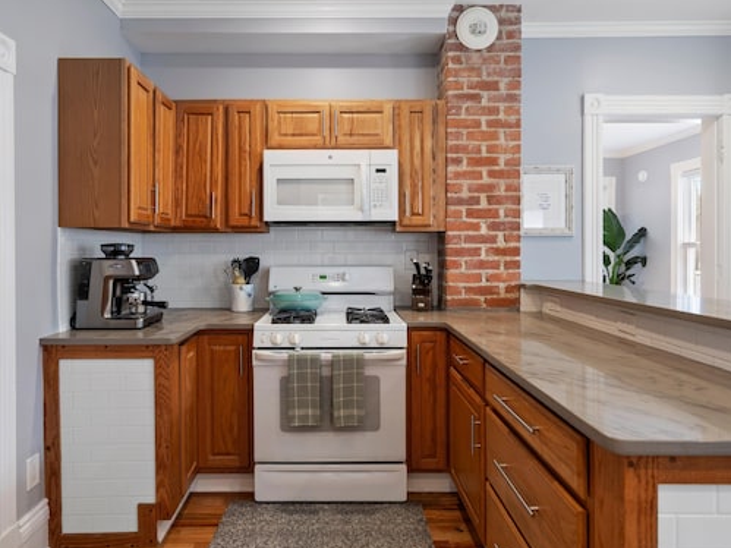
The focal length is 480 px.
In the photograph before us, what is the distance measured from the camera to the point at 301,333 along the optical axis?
2509 mm

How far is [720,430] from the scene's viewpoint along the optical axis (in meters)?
1.06

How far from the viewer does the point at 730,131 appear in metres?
3.27

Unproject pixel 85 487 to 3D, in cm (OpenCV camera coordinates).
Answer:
(-124, 94, 209)

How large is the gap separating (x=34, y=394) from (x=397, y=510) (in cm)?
178

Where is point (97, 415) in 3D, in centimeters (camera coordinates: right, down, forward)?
(-118, 62, 208)

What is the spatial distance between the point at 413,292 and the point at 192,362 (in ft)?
4.53

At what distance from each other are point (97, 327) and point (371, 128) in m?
1.88

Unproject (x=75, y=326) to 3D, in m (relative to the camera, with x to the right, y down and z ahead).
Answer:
(-1.40, 0.25, 2.25)

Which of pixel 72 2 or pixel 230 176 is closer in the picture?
pixel 72 2

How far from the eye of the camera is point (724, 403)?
1.24 meters

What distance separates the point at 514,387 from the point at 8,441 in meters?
1.91

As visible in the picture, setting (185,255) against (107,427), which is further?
(185,255)

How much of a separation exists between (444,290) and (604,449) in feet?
6.68

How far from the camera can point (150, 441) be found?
83.3 inches

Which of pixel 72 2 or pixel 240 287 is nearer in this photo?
pixel 72 2

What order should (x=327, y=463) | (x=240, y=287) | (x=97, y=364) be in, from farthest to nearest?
(x=240, y=287), (x=327, y=463), (x=97, y=364)

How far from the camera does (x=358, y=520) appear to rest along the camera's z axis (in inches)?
93.6

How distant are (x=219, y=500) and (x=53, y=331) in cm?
123

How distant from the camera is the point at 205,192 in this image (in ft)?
9.49

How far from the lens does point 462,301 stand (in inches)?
119

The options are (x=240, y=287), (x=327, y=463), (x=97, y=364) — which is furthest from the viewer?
(x=240, y=287)

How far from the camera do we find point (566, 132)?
3238 mm
